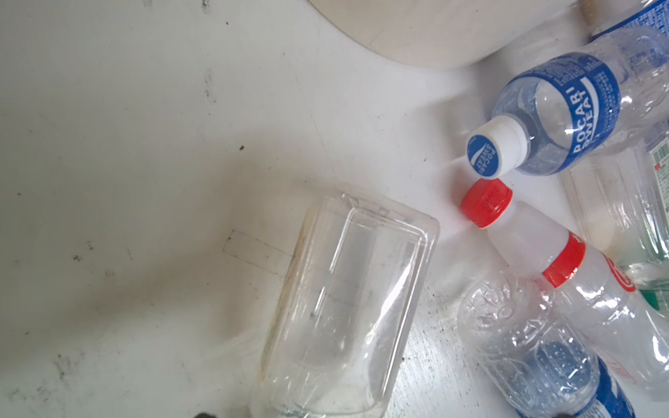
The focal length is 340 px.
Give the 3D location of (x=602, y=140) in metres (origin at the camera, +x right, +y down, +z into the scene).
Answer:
(0.166, -0.040, 0.189)

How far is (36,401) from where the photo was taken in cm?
15.3

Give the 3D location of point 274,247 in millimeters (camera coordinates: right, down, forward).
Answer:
(-30, 20, 184)

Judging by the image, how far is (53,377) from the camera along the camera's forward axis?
155 mm

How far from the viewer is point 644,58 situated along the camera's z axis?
0.666ft

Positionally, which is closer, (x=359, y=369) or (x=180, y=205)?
(x=359, y=369)

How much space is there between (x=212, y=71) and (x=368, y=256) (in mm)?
119

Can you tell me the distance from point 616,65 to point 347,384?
23.0cm

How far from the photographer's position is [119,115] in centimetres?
17.2

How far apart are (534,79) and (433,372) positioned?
0.178 metres

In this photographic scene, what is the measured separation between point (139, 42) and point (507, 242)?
0.219 metres

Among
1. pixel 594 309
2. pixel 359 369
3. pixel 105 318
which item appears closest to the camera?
pixel 359 369

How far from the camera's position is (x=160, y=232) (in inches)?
6.74

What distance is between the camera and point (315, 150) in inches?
7.62

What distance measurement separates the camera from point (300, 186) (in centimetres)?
18.9

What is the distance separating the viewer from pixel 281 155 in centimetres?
18.9

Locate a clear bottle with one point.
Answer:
(342, 307)

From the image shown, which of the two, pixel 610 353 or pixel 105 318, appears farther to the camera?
pixel 610 353
